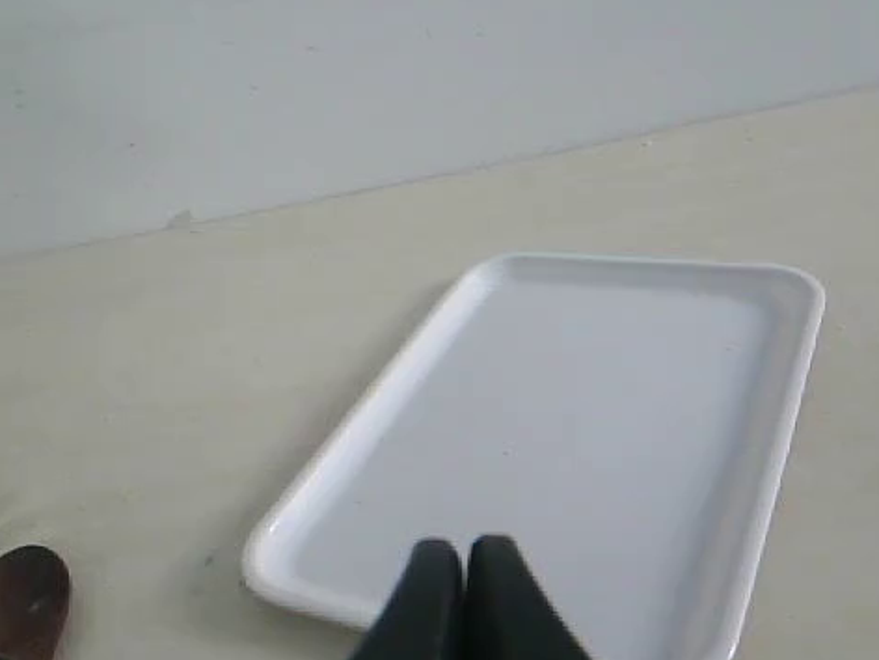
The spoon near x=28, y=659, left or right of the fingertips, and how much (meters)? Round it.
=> Around 0.17m to the left.
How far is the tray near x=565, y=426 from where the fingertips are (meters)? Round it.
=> 0.30m, roughly.
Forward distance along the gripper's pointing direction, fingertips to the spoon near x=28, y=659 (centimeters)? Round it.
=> Approx. 20cm.
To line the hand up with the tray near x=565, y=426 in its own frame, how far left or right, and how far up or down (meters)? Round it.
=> Move the gripper 0.05m to the right and 0.10m down.
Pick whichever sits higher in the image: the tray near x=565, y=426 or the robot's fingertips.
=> In the image, the tray near x=565, y=426 appears higher than the robot's fingertips.
